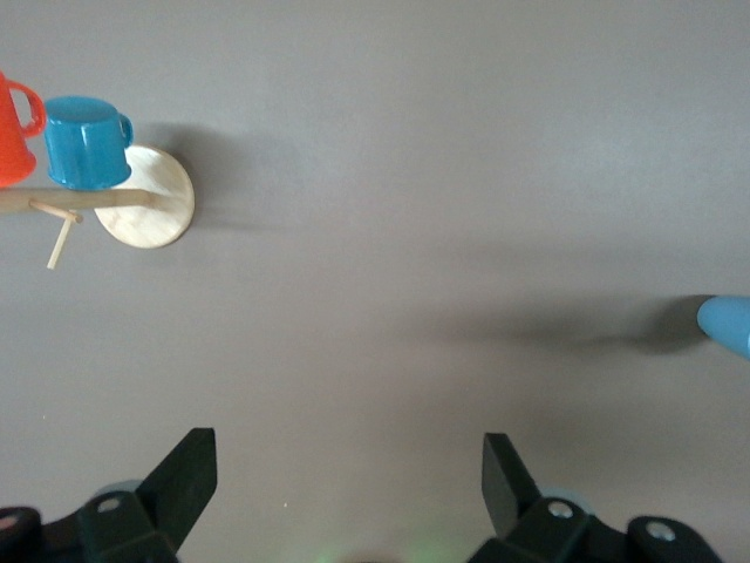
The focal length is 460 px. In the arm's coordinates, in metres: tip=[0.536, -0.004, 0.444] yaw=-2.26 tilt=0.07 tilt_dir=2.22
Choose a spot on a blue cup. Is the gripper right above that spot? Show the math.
Blue cup: at (87, 134)
Spot straight below the gripper: (376, 280)
Error right in the picture ≈ -0.267 m
Error up in the picture ≈ 0.168 m
Picture right, in the arm's axes = (cos(yaw), sin(yaw)) = (cos(-2.26), sin(-2.26)) = (-0.636, -0.772)
Picture up, in the arm's axes = (-sin(yaw), cos(yaw)) = (0.772, -0.636)
Move = error right · picture right + error up · picture up = -0.267 · (-0.636, -0.772) + 0.168 · (0.772, -0.636) = (0.300, 0.099) m
Goal = tip + move = (0.536, -0.004) + (0.300, 0.099) = (0.836, 0.095) m
Distance to move = √(0.300² + 0.099²) = 0.316 m
Lined up (within 0.02 m)? 0.316 ≥ 0.02, so no
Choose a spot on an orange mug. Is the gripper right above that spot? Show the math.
Orange mug: at (16, 158)
Spot straight below the gripper: (376, 280)
Error right in the picture ≈ -0.256 m
Error up in the picture ≈ 0.133 m
Picture right, in the arm's axes = (cos(yaw), sin(yaw)) = (cos(-2.26), sin(-2.26)) = (-0.636, -0.772)
Picture up, in the arm's axes = (-sin(yaw), cos(yaw)) = (0.772, -0.636)
Move = error right · picture right + error up · picture up = -0.256 · (-0.636, -0.772) + 0.133 · (0.772, -0.636) = (0.265, 0.113) m
Goal = tip + move = (0.536, -0.004) + (0.265, 0.113) = (0.801, 0.109) m
Distance to move = √(0.265² + 0.113²) = 0.288 m
Lined up (within 0.02 m)? 0.288 ≥ 0.02, so no
